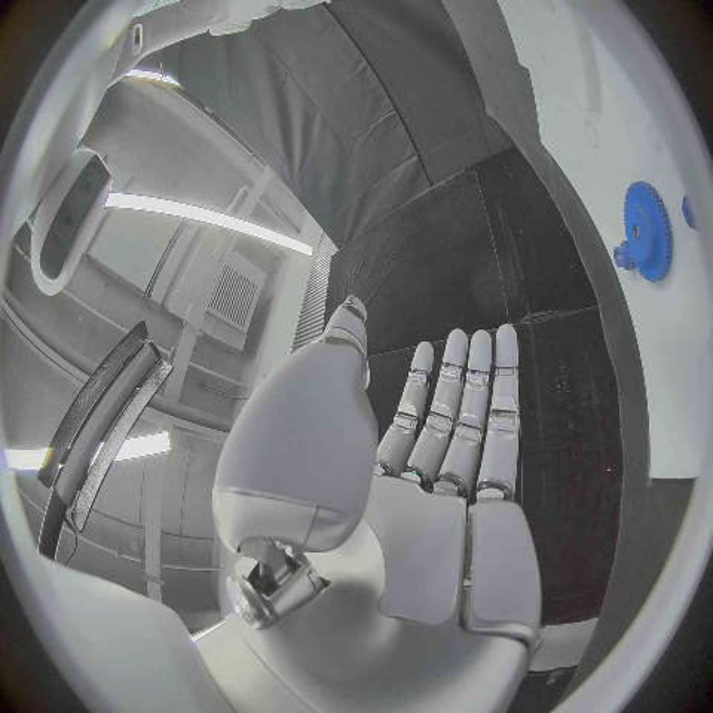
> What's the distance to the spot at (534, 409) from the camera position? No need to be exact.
Approximately 0.5 m
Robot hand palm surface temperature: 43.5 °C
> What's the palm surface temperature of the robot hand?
The palm surface temperature is 43.5 °C.
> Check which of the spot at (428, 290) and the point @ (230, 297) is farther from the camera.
The point @ (230, 297)
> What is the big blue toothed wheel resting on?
It's on a white surface.
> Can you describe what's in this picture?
A fisheye wrist view shows a light grey robotic hand with its fingers extended, with blue gear parts on a white surface to the right and a ceiling with strip lights to the left.
